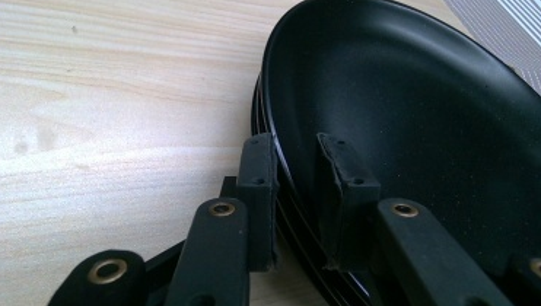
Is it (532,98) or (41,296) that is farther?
(532,98)

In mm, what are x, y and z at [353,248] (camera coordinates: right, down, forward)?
(21, 24, 80)

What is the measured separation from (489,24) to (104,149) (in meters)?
0.477

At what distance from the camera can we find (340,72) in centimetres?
19.3

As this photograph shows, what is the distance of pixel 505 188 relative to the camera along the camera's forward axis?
193 millimetres

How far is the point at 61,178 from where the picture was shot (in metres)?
0.126

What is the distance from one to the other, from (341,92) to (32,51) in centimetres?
16.3

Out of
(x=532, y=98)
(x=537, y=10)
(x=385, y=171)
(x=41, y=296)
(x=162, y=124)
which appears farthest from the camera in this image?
(x=537, y=10)

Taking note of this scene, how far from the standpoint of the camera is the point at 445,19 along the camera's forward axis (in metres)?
0.357

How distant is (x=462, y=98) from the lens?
222 mm

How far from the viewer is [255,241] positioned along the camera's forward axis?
79 mm

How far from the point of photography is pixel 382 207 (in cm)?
7.2

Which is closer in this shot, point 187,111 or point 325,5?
point 187,111

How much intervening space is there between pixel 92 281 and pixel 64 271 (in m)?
0.072

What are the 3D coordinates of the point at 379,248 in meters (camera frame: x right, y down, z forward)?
(0.025, 0.022, 0.073)

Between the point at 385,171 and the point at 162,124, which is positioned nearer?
the point at 162,124

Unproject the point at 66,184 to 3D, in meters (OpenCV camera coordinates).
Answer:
(-0.082, 0.012, 0.126)

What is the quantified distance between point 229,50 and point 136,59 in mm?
58

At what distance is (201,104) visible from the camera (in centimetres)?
17.0

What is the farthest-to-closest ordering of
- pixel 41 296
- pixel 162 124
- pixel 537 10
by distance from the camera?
pixel 537 10, pixel 162 124, pixel 41 296

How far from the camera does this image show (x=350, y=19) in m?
0.204

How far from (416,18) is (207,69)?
150 millimetres
